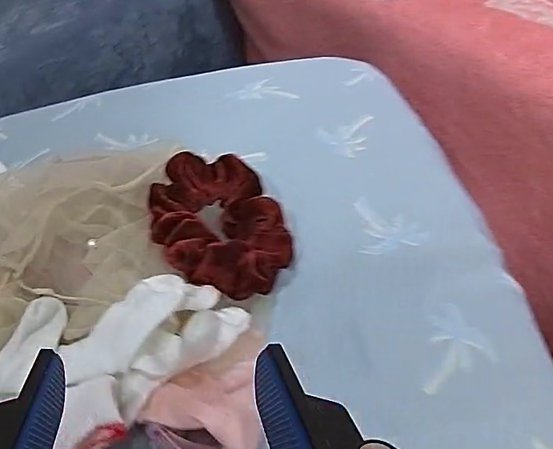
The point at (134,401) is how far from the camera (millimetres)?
185 millimetres

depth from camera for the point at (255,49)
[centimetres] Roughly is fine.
68 centimetres

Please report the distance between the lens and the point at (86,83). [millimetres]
603 millimetres

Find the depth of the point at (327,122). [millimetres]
368 millimetres

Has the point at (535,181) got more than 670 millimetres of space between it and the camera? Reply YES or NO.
NO

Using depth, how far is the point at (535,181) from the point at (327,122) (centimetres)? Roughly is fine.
18 centimetres

